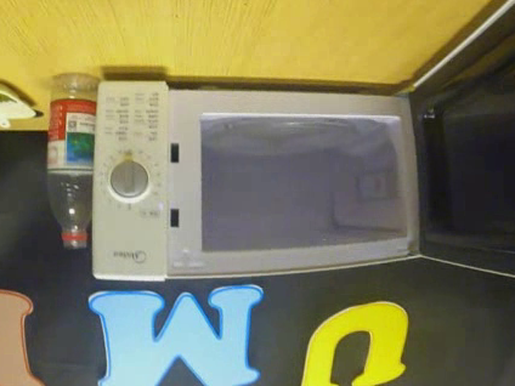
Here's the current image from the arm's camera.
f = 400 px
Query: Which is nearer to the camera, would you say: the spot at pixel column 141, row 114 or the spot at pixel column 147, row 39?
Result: The spot at pixel column 147, row 39
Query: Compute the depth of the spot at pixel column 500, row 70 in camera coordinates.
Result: Approx. 30.9 cm
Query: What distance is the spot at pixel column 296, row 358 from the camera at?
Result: Approx. 82.4 cm
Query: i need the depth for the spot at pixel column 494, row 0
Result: Approx. 27.1 cm
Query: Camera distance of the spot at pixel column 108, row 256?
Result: Approx. 37.4 cm
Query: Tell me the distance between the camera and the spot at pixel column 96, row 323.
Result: Approx. 70.1 cm
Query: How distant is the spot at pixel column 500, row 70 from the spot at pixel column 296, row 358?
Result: Approx. 76.1 cm
